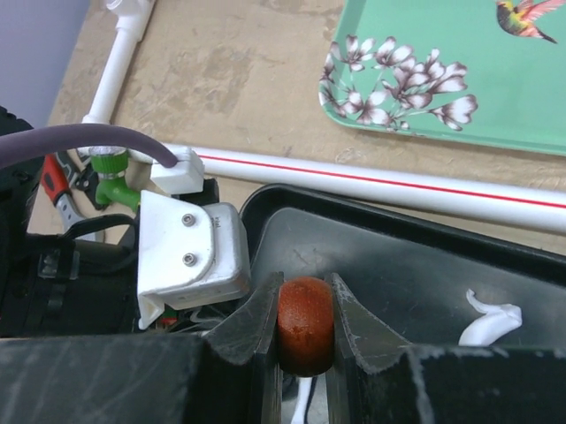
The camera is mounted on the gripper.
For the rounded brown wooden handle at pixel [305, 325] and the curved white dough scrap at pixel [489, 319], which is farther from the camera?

The curved white dough scrap

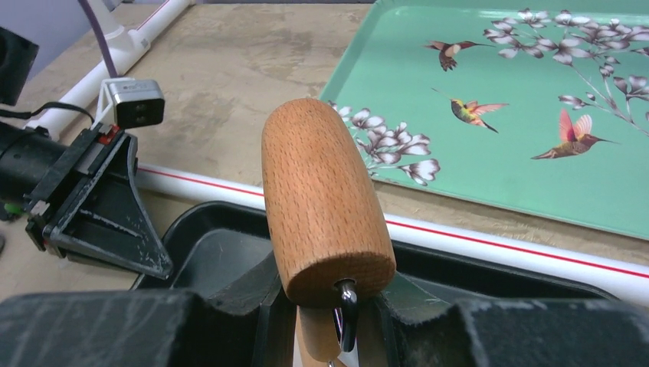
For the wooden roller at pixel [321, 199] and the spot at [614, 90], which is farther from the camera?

The spot at [614, 90]

